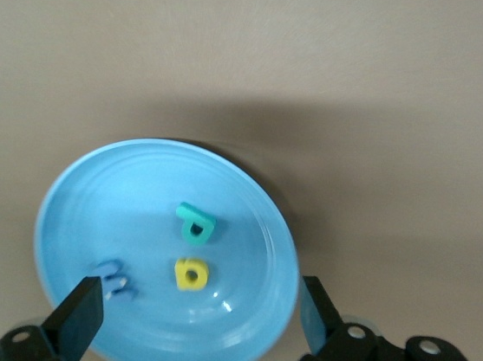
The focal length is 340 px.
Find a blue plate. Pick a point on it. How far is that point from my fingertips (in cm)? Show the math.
Where the fingertips would meet: pixel (202, 283), depth ≈ 16.4 cm
Blue plate: pixel (75, 206), depth ≈ 25.7 cm
Ahead = object depth - fingertip depth = 25.7 - 16.4 = 9.3 cm
Right of the fingertips ≈ -10.4 cm
Down from the fingertips ≈ -2.4 cm
Straight-line distance = sqrt(ahead^2 + right^2 + down^2) = sqrt(9.3^2 + (-10.4)^2 + (-2.4)^2) = 14.2 cm
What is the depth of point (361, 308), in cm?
26.4
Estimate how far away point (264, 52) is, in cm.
22.8
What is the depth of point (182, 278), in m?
0.264
